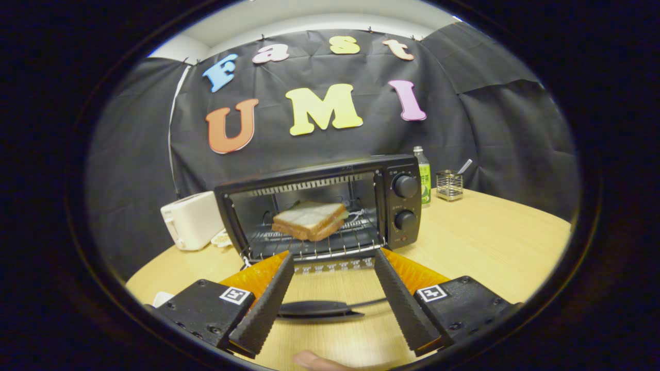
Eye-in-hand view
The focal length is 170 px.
Can you tell how far pixel <440, 202> is from the camera? Round it. Answer: 48 centimetres
Can you tell how far pixel <360, 173> is from the camera? Round it. Answer: 23 centimetres
Can you tell how far pixel <456, 154> is from the camera? Round it. Answer: 75 centimetres
